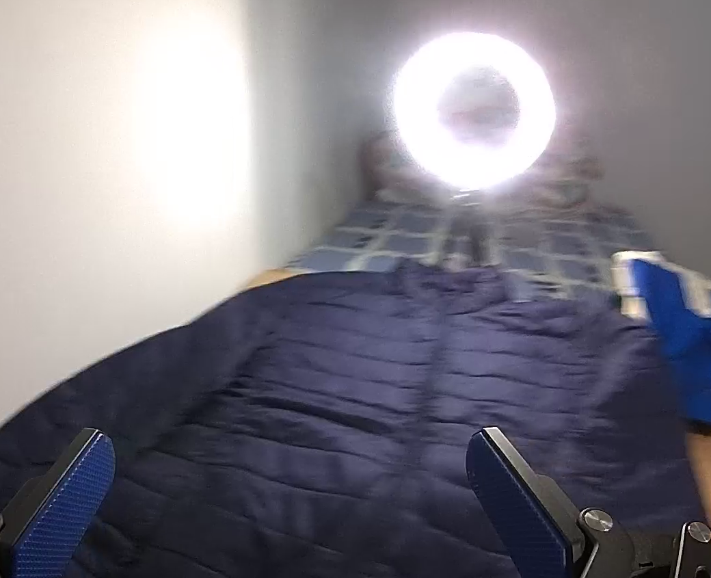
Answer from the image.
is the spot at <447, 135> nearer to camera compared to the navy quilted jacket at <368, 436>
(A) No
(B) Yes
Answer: A
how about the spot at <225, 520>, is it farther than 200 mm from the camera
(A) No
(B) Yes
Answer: B
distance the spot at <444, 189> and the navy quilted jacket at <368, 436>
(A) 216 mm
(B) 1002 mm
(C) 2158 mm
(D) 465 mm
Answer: B
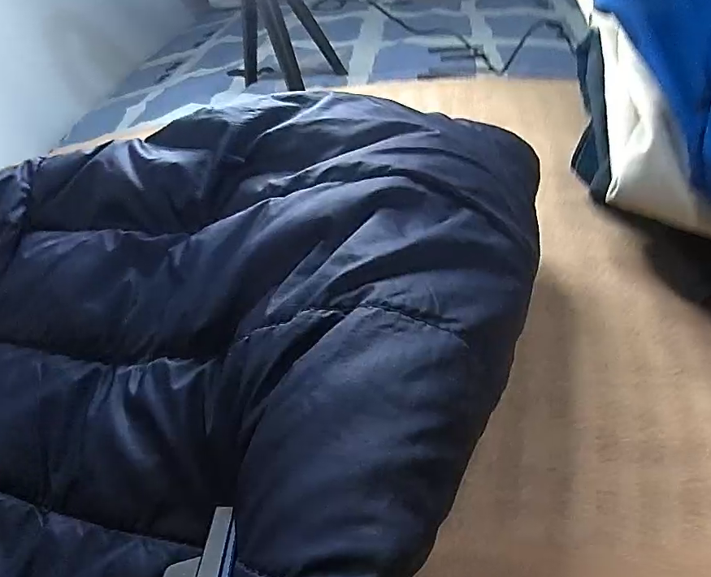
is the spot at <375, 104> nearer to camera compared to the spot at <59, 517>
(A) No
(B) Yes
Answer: A
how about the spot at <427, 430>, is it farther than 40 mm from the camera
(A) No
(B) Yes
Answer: B
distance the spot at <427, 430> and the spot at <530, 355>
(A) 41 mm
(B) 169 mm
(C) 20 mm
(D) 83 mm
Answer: B
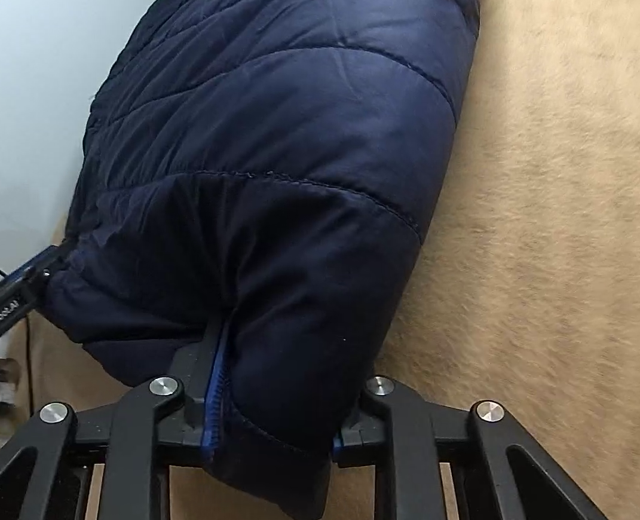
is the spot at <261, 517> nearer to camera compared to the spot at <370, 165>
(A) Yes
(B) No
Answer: B
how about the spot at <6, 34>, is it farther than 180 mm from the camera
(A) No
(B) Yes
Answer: B
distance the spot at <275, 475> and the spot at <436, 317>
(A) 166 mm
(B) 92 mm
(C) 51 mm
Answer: B
